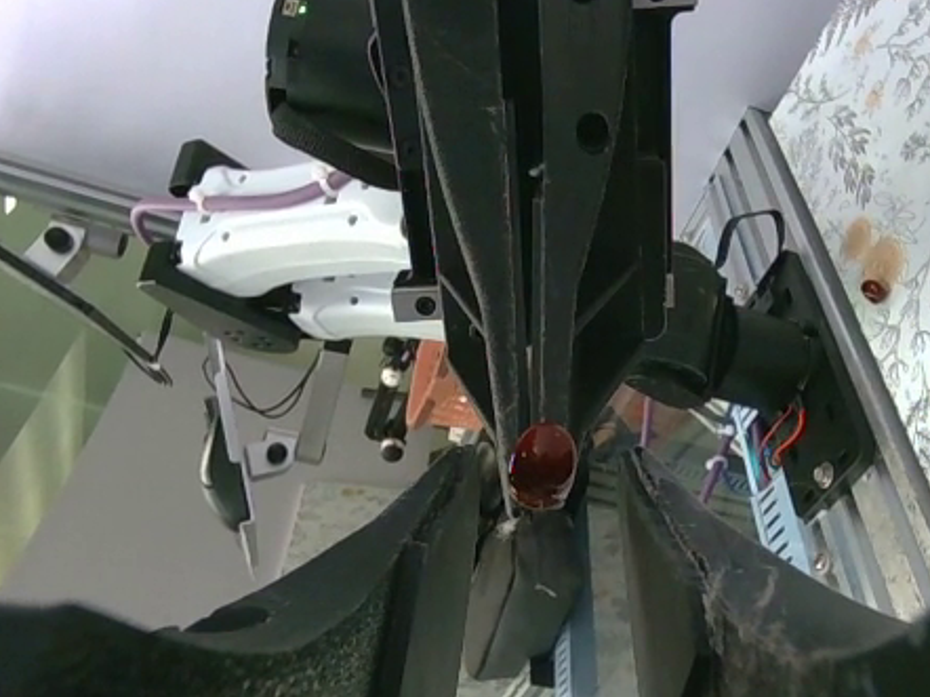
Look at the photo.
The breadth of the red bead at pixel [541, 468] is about 12 mm.
